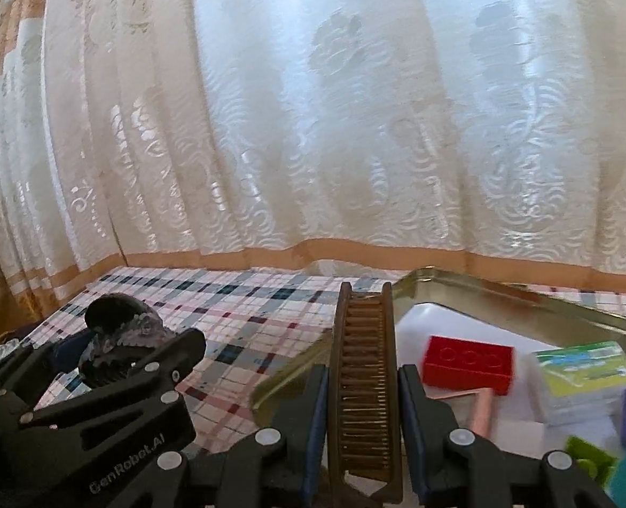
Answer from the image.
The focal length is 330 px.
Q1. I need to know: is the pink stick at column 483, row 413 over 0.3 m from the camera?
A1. No.

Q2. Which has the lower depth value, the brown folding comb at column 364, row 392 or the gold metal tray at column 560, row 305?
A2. The brown folding comb.

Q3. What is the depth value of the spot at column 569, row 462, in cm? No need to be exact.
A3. 5 cm.

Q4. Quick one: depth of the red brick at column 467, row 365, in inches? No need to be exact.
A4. 7 in.

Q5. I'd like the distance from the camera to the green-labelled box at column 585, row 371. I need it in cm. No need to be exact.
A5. 15 cm.

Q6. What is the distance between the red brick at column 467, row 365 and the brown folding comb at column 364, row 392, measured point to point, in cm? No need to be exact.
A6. 13 cm.

